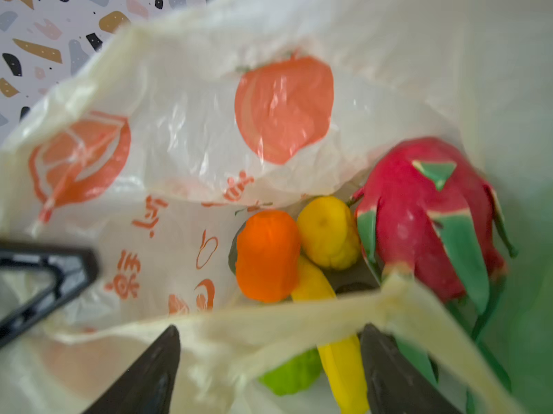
**Does moving the yellow lemon rightward, as the camera sees it, eat into the gap between it and the pink-red dragon fruit seen at column 421, row 222?**
yes

**Seen from the camera, does reaching the pink-red dragon fruit seen at column 421, row 222 from its left put the hand between the yellow lemon and the pink-red dragon fruit seen at column 421, row 222?**
yes

